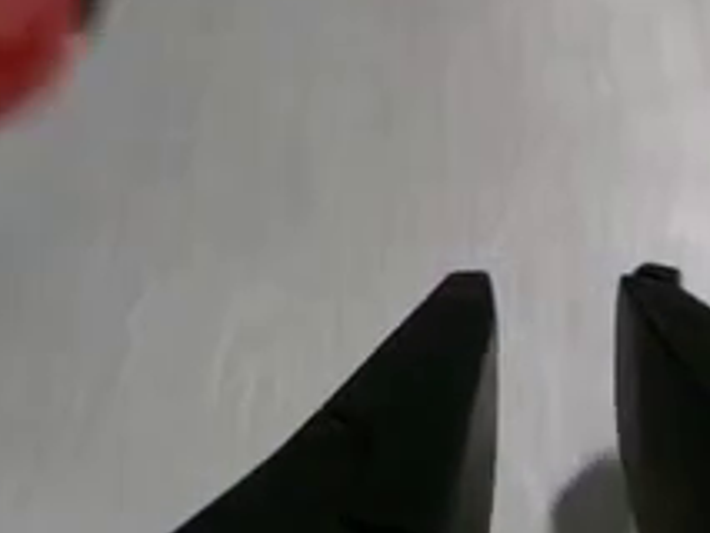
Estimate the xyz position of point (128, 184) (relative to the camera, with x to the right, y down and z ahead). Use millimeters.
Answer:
(-68, -26, 341)

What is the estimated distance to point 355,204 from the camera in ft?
1.218

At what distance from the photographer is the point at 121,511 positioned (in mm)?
284

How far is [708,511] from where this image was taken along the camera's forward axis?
0.257 ft

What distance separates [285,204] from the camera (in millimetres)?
360

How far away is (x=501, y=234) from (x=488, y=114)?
6.0 cm

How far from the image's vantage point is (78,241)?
323 millimetres

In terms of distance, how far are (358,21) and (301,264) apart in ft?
0.413

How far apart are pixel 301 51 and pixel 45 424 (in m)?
0.176

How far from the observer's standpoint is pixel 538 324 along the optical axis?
0.372 metres

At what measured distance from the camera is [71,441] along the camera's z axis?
0.290 metres

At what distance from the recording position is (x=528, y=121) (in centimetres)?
43.3

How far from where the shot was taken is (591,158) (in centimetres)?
43.4

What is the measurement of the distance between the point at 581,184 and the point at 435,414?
360mm

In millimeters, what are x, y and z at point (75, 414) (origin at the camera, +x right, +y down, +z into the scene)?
(-71, 37, 294)

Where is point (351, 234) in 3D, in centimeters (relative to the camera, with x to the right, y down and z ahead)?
(0.0, -1.1, 36.4)
